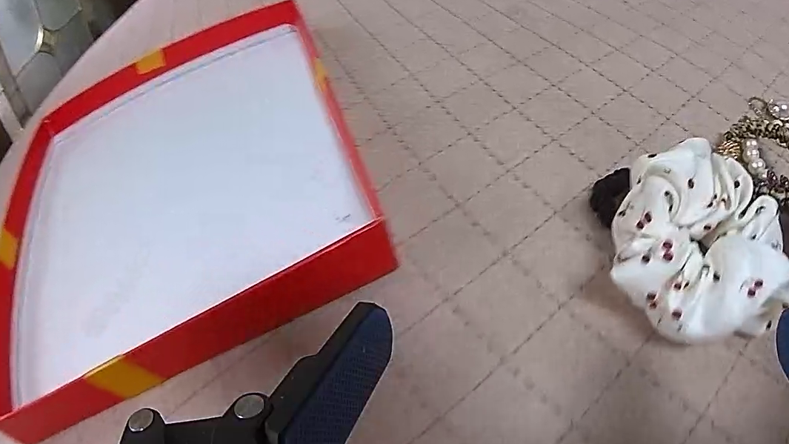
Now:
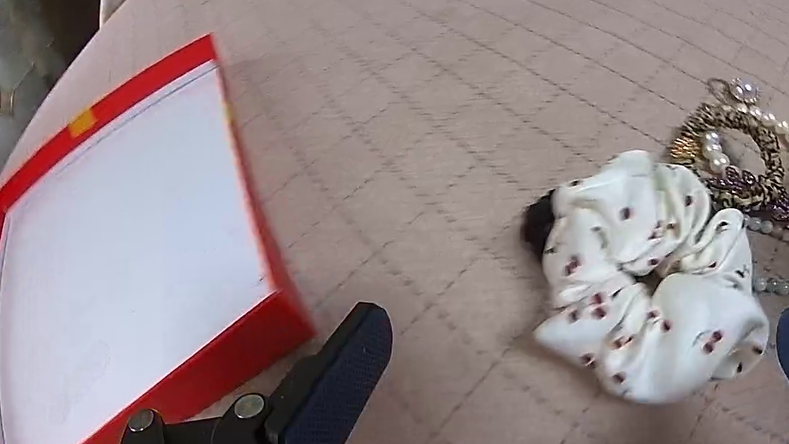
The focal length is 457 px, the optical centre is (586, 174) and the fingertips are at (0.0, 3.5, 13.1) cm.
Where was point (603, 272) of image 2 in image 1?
[668, 229]
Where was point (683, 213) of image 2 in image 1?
[732, 192]
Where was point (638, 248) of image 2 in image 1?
[697, 214]
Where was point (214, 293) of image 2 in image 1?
[293, 226]
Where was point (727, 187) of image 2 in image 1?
[764, 183]
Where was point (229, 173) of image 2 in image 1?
[316, 121]
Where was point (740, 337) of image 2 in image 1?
[775, 290]
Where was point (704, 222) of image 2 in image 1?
[747, 203]
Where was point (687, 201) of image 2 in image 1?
[736, 184]
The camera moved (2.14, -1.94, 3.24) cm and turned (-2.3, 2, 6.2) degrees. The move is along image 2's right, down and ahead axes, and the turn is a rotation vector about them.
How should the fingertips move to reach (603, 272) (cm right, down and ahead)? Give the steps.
In image 1: (668, 229)
Lens distortion: small
Without the rotation = (668, 229) rotated by (2.3, -2, -6.2) degrees = (656, 202)
Parallax in y = 202 - 272 = -70 px
Pixels from centre = 202 - 174 = 28 px
Depth = (focal length * move down - pixels from centre * move ahead) / parallax = (457 * (-1.94) - 28 * 3.24) / (-70) = (-886.58 - 90.72) / (-70) = -977.3 / (-70) = 14.0 cm
Right of the camera = (x - centre x) * depth / focal length = (603 - 586) * 14.0 / 457 = 0.5 cm
Down from the camera = (y - centre y) * depth / focal length = (272 - 174) * 14.0 / 457 = 3.0 cm
Offset = (right, down, depth) - fingertips = (0.5, 3.0, 14.0) - (0.0, 3.5, 13.1) = (0.5, -0.5, 0.9) cm
Between the fingers? maybe
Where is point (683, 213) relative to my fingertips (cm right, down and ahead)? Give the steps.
In image 1: (732, 192)
Lens distortion: small
Without the rotation = (732, 192) rotated by (2.3, -2, -6.2) degrees = (715, 159)
Parallax in y = 159 - 213 = -54 px
Pixels from centre = 159 - 174 = -15 px
Depth = (focal length * move down - pixels from centre * move ahead) / parallax = (457 * (-1.94) - (-15) * 3.24) / (-54) = (-886.58 - (-48.6)) / (-54) = -837.98 / (-54) = 15.5 cm
Right of the camera = (x - centre x) * depth / focal length = (683 - 586) * 15.5 / 457 = 3.3 cm
Down from the camera = (y - centre y) * depth / focal length = (213 - 174) * 15.5 / 457 = 1.3 cm
Offset = (right, down, depth) - fingertips = (3.3, 1.3, 15.5) - (0.0, 3.5, 13.1) = (3.3, -2.2, 2.4) cm
Between the fingers? no
